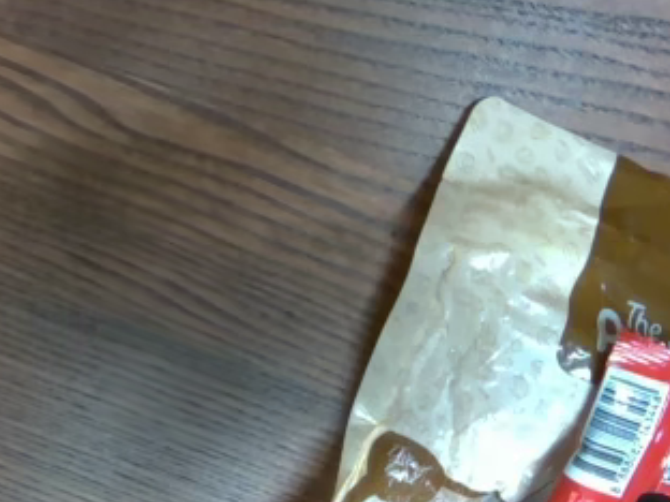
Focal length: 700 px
Operator: If a banner gradually covered the image from the top down, which of the barcode at [628, 410] or the tan snack pouch at [578, 249] would be hidden first? Format: JSON
Robot: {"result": "the tan snack pouch"}
Operator: To drag a selection box from the center of the tan snack pouch at [578, 249] to the center of the barcode at [628, 410] in top-origin pixel coordinates, would the y displacement be positive or negative? Format: JSON
Robot: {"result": "positive"}
